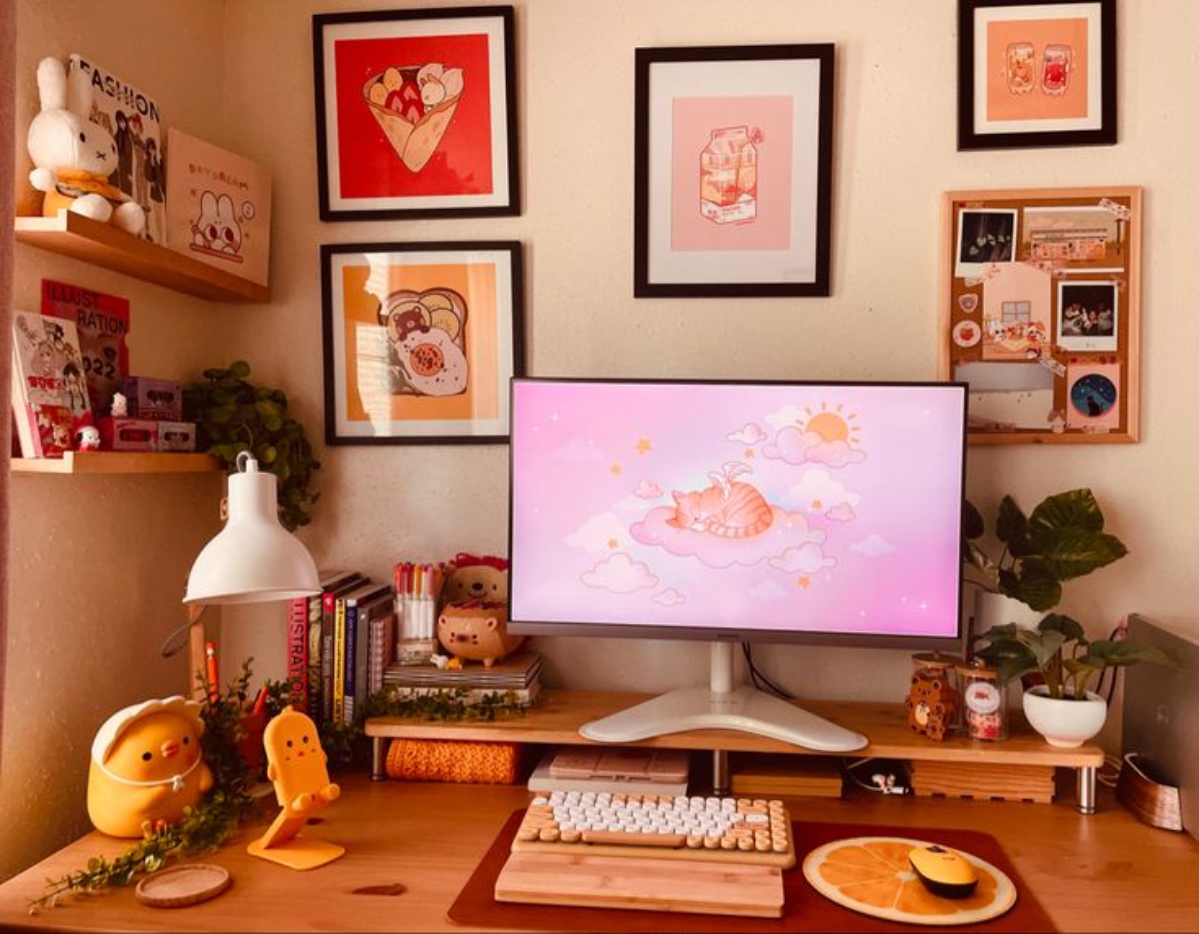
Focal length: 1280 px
What is the distance between the computer monitor at (738,528) and the monitor stand at (723,714), measured point to point?
Options: 12 cm | 25 cm | 52 cm
Answer: 25 cm
Judging from the image, how far is the surface at (1062,460) from the keyboard at (659,827)?
Options: 41 cm | 82 cm
Answer: 82 cm
Checking: how far is the monitor stand at (723,714) from my camera right now?
Options: 38 cm | 80 cm | 170 cm
Answer: 170 cm
The surface at (1061,334) vs the keyboard, which is nearer the lens?
Options: the surface at (1061,334) | the keyboard
Answer: the keyboard
What's the range from the camera to the computer monitor?
Options: 170 cm | 368 cm | 797 cm
Answer: 170 cm
dist the surface at (1061,334) to the surface at (870,597)?
Options: 17 cm | 50 cm | 29 cm | 10 cm
Answer: 50 cm
What depth would a depth sensor at the camera report for the surface at (870,597)?
Options: 169 cm | 326 cm | 628 cm
Answer: 169 cm
What distance separates the surface at (1062,460) from the camera?
Options: 48 cm | 361 cm | 184 cm | 94 cm
Answer: 184 cm
